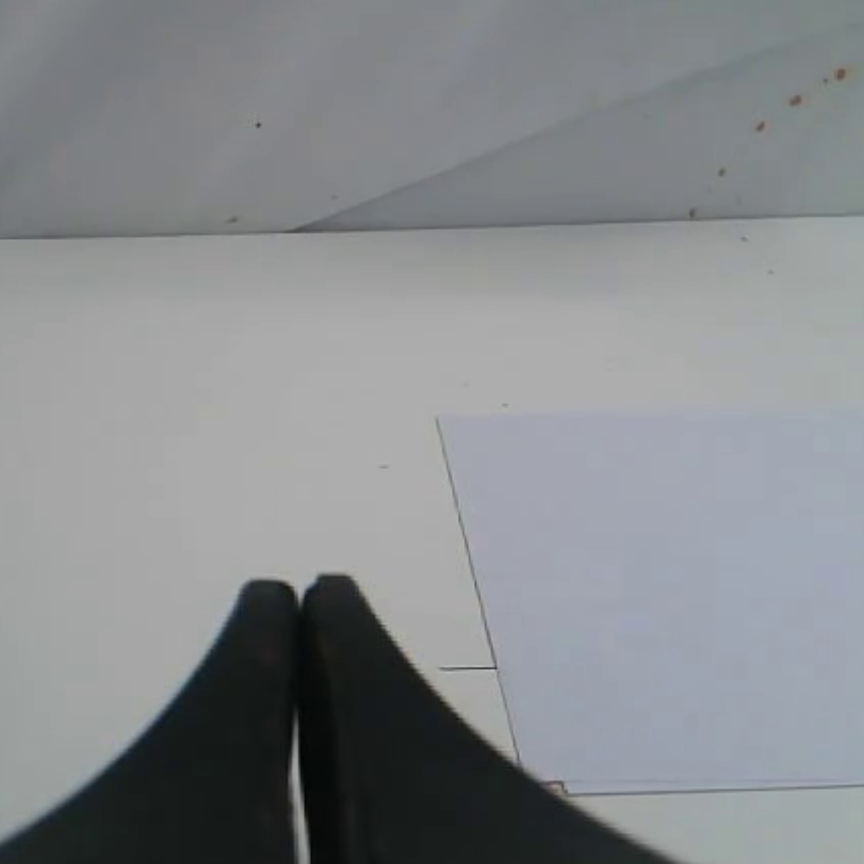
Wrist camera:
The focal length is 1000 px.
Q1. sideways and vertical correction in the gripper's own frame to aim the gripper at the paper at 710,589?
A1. 16.2 centimetres right; 12.6 centimetres down

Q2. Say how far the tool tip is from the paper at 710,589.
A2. about 31.8 centimetres

